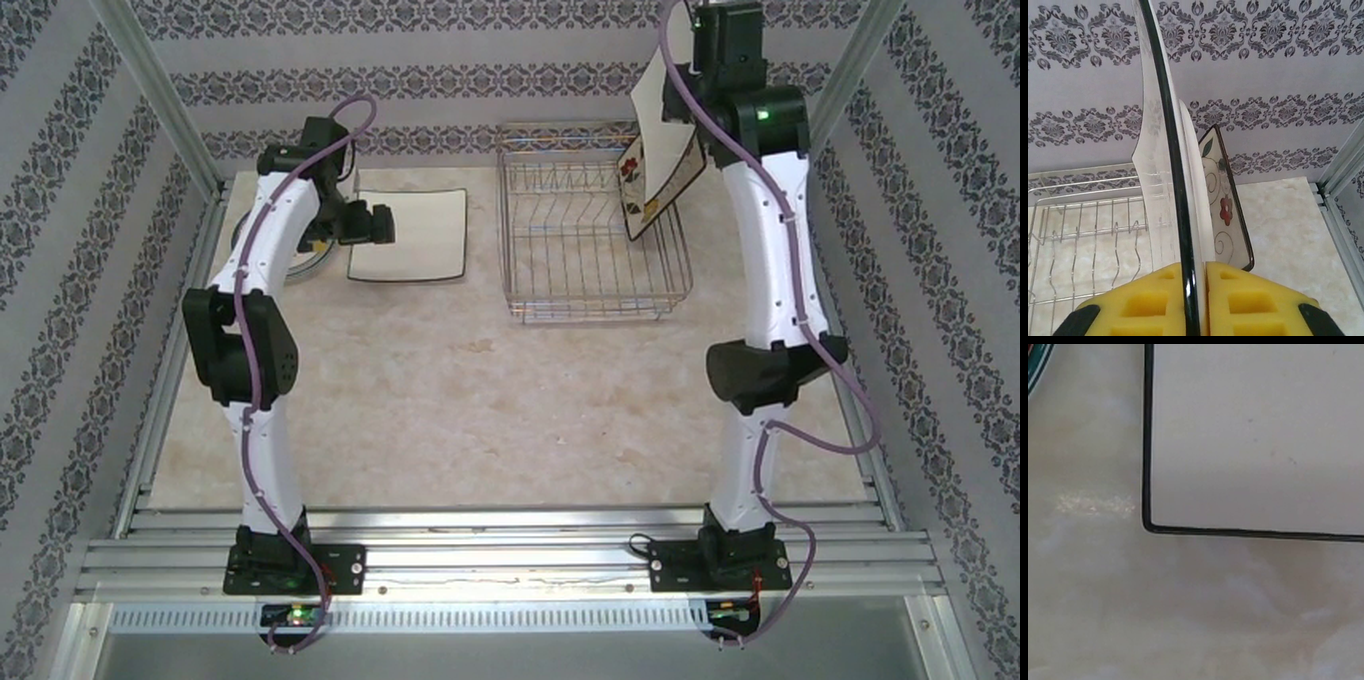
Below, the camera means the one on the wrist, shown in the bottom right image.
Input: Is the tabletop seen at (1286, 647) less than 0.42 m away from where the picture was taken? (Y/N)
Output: Y
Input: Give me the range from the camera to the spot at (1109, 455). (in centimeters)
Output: 22.8 cm
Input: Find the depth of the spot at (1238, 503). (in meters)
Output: 0.227 m
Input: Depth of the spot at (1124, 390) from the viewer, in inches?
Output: 8.8 in
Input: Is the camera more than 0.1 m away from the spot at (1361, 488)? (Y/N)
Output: Y
